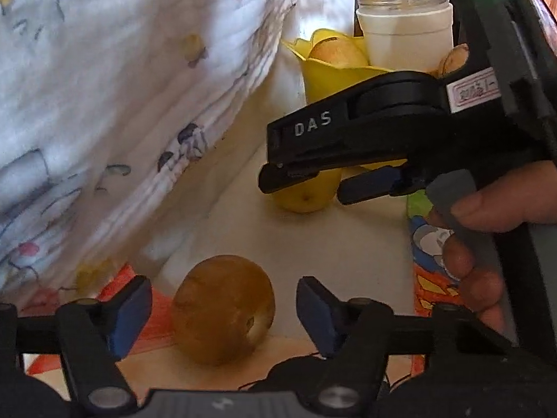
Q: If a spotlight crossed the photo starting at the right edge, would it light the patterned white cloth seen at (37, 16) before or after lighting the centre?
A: after
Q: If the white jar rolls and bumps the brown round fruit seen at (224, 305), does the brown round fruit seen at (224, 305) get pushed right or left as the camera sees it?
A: left
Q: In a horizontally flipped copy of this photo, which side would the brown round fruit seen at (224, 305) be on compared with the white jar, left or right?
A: right
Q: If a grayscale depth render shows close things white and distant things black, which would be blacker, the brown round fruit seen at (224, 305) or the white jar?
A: the white jar
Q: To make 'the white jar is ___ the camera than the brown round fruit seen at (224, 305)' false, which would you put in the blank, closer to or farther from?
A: closer to
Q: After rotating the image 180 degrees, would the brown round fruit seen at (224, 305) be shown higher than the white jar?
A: yes
